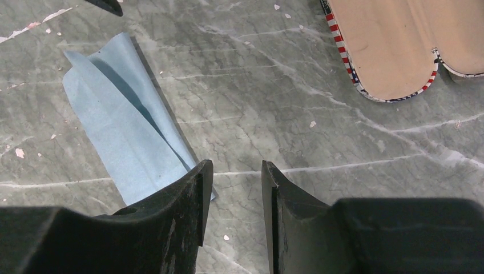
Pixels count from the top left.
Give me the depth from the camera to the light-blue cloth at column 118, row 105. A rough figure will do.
about 0.19m
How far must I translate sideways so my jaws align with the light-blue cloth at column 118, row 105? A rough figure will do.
left: 0.09m
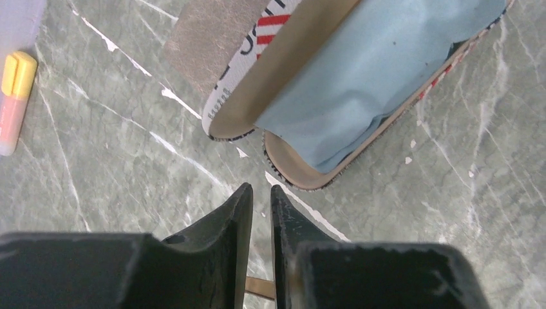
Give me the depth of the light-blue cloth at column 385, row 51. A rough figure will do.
about 0.16m
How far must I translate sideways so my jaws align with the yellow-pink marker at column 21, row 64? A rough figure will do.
left: 0.24m
